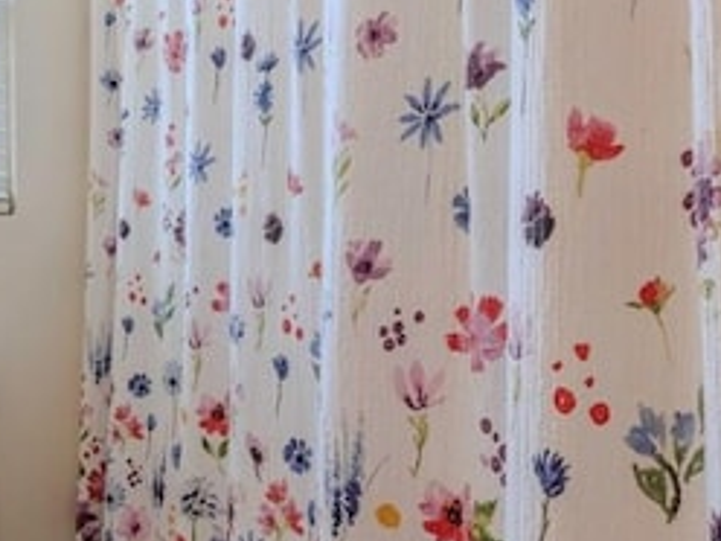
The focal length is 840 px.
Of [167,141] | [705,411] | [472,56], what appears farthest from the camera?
[167,141]

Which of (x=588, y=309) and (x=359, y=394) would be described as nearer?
(x=588, y=309)

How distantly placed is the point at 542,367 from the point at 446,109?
289 millimetres

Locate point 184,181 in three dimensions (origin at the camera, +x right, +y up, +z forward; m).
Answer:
(-0.27, 0.14, 1.26)

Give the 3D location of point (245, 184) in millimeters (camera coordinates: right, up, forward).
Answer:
(-158, 113, 1105)

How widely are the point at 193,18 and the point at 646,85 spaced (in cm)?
77

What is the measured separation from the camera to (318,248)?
97cm

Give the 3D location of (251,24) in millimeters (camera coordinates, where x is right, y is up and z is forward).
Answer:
(-148, 319, 1094)

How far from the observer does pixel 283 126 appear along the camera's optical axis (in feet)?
3.45

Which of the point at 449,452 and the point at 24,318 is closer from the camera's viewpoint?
the point at 449,452

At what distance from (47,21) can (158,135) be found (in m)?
0.44

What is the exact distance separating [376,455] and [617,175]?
35cm

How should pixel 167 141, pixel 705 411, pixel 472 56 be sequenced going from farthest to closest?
pixel 167 141 → pixel 472 56 → pixel 705 411

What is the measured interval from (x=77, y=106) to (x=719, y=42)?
4.30ft

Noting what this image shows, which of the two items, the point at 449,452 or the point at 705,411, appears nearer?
the point at 705,411

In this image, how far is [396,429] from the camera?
2.75ft

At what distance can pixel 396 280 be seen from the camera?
2.75 feet

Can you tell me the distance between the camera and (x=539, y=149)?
67 centimetres

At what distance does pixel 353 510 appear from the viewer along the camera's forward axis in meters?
0.84

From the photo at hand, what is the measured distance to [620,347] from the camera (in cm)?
67

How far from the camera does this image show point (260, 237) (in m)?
1.08

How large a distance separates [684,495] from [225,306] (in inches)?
26.3

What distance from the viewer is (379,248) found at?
84 cm
